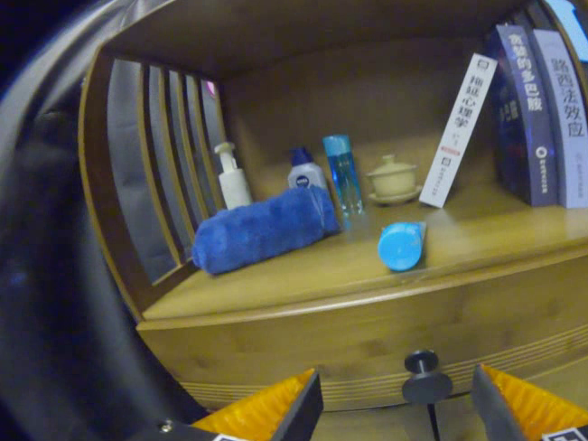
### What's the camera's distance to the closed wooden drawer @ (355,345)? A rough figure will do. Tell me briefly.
The closed wooden drawer @ (355,345) lies at roughly 0.20 metres from the camera.

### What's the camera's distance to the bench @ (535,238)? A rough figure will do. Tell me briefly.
The bench @ (535,238) lies at roughly 0.18 metres from the camera.

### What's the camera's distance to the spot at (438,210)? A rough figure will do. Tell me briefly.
The spot at (438,210) lies at roughly 0.35 metres from the camera.

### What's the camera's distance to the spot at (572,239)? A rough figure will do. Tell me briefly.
The spot at (572,239) lies at roughly 0.16 metres from the camera.

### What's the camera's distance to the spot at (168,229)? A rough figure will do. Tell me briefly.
The spot at (168,229) lies at roughly 0.36 metres from the camera.

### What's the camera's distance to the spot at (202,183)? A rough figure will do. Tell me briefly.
The spot at (202,183) lies at roughly 0.46 metres from the camera.

